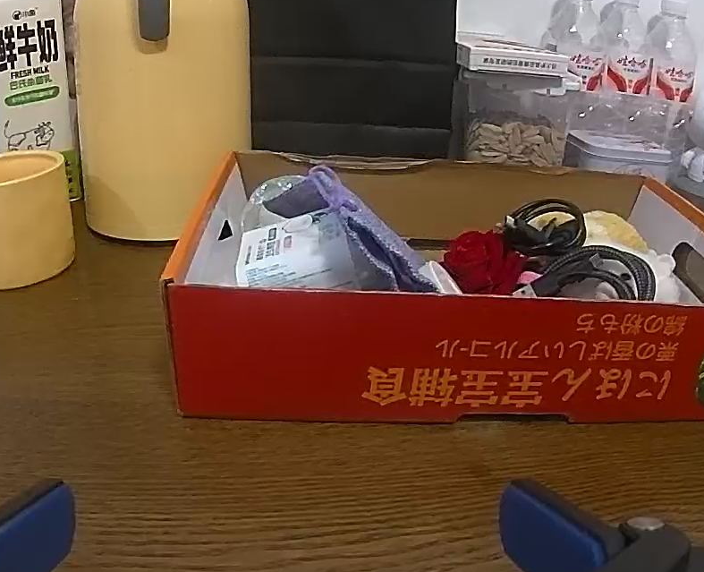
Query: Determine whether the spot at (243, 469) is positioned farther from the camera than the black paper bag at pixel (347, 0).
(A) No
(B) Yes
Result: A
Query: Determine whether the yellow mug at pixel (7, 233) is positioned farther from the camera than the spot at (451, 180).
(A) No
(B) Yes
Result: A
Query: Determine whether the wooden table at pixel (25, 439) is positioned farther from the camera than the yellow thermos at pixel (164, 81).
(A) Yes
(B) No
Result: B
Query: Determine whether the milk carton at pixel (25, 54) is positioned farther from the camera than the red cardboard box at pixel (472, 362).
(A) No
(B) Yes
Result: B
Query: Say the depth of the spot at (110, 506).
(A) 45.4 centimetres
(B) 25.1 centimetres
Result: B
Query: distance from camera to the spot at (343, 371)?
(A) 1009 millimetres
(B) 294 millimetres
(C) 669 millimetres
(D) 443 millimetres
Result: B
